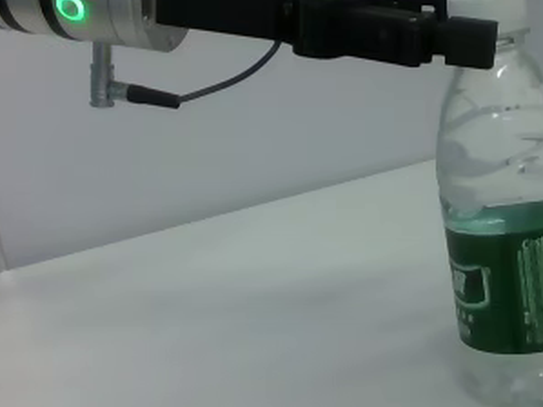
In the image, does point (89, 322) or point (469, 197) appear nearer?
point (469, 197)

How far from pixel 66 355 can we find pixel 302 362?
15.1 centimetres

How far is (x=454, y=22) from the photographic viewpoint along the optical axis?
43.1cm

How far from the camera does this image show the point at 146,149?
868 mm

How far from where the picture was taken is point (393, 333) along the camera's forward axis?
1.896ft

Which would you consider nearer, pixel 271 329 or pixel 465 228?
pixel 465 228

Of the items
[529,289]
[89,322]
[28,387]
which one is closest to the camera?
[529,289]

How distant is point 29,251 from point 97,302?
0.15 meters

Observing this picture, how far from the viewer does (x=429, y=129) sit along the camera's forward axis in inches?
36.85

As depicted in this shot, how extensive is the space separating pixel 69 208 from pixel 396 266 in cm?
29.3

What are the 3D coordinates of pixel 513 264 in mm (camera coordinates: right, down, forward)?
(98, 25, 441)

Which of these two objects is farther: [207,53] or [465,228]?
[207,53]

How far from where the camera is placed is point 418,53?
433mm

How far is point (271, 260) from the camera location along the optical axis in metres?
0.74

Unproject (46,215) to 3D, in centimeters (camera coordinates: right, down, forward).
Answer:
(-16.9, 0.9, 85.7)

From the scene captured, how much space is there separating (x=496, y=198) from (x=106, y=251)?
1.491 ft

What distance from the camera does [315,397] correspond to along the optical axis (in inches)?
20.49

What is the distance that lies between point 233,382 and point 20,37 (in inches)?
14.88

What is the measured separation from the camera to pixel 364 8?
1.471 feet

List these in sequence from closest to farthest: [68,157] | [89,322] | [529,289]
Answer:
[529,289], [89,322], [68,157]

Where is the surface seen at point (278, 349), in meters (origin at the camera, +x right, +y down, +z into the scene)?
(0.004, 0.078, 0.586)

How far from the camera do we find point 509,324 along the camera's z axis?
17.66 inches

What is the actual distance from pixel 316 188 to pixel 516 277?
1.576 ft
